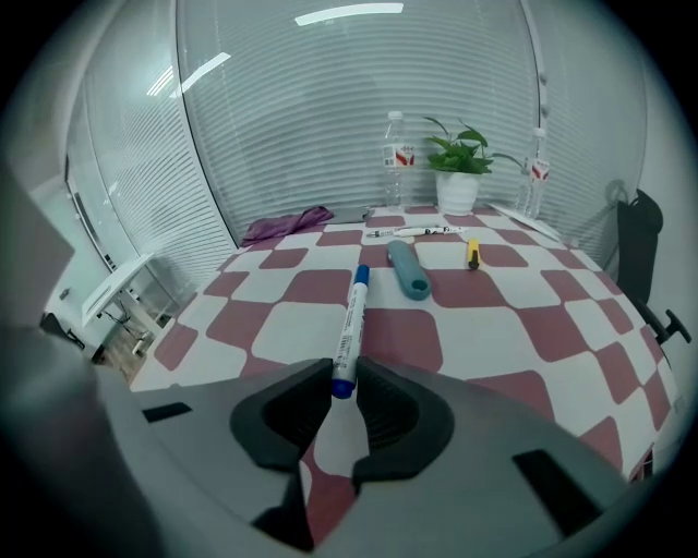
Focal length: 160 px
### Can you tell how far the point at column 269, row 322 is from the camera?
17.1 centimeters.

### quick q: the point at column 321, row 176 farther from cam than the point at column 254, row 292? Answer yes or no.
yes

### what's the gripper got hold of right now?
a white marker with blue ends

### How far into the scene is the plant seen at column 464, row 154, counting from the camera?
23.8 centimeters from the camera.

### What is the distance between the camera and the point at column 397, row 265?
That's 19.5 centimeters.

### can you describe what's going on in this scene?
a gripper is holding a marker over a table covered with a red and white checkered cloth. on the table there's another marker, a teal handheld object, a small yellow and black item, a purple cloth, a potted plant and two clear plastic bottles. behind it are glass panels with closed blinds, and a white desk is off to the left.

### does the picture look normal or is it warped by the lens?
warped, with a fisheye look and dark corners

